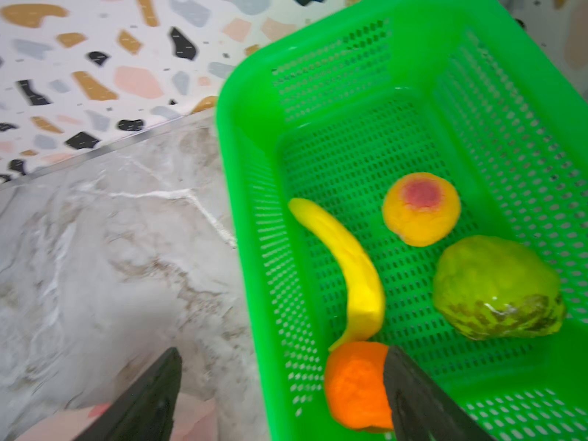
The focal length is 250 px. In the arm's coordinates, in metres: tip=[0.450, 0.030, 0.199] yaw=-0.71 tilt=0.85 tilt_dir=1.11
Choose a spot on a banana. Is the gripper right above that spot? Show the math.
Banana: pixel (365, 290)
Spot straight below the gripper: (326, 331)
Offset right in the picture ≈ 0.041 m
Offset up in the picture ≈ 0.034 m
Picture right, in the arm's axes = (cos(yaw), sin(yaw)) = (cos(-0.71), sin(-0.71)) = (0.758, -0.652)
Picture up, in the arm's axes = (-sin(yaw), cos(yaw)) = (0.652, 0.758)
Move = offset right × picture right + offset up × picture up = 0.041 × (0.758, -0.652) + 0.034 × (0.652, 0.758) = (0.053, -0.001) m
New position = tip + move = (0.450, 0.030) + (0.053, -0.001) = (0.503, 0.029) m
Distance to move = √(0.053² + (-0.001)²) = 0.053 m
Lined up (within 0.02 m)? 0.053 ≥ 0.02, so no
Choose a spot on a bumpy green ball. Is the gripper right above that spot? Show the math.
Bumpy green ball: pixel (495, 287)
Spot straight below the gripper: (326, 331)
Offset right in the picture ≈ 0.124 m
Offset up in the picture ≈ 0.030 m
Picture right, in the arm's axes = (cos(yaw), sin(yaw)) = (cos(-0.71), sin(-0.71)) = (0.758, -0.652)
Picture up, in the arm's axes = (-sin(yaw), cos(yaw)) = (0.652, 0.758)
Move = offset right × picture right + offset up × picture up = 0.124 × (0.758, -0.652) + 0.030 × (0.652, 0.758) = (0.114, -0.058) m
New position = tip + move = (0.450, 0.030) + (0.114, -0.058) = (0.564, -0.028) m
Distance to move = √(0.114² + (-0.058)²) = 0.128 m
Lined up (within 0.02 m)? 0.128 ≥ 0.02, so no
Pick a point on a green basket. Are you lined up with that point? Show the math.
Green basket: pixel (404, 86)
Spot straight below the gripper: (326, 331)
Offset right in the picture ≈ 0.113 m
Offset up in the picture ≈ 0.258 m
Picture right, in the arm's axes = (cos(yaw), sin(yaw)) = (cos(-0.71), sin(-0.71)) = (0.758, -0.652)
Picture up, in the arm's axes = (-sin(yaw), cos(yaw)) = (0.652, 0.758)
Move = offset right × picture right + offset up × picture up = 0.113 × (0.758, -0.652) + 0.258 × (0.652, 0.758) = (0.254, 0.122) m
New position = tip + move = (0.450, 0.030) + (0.254, 0.122) = (0.704, 0.152) m
Distance to move = √(0.254² + 0.122²) = 0.282 m
Lined up (within 0.02 m)? 0.282 ≥ 0.02, so no
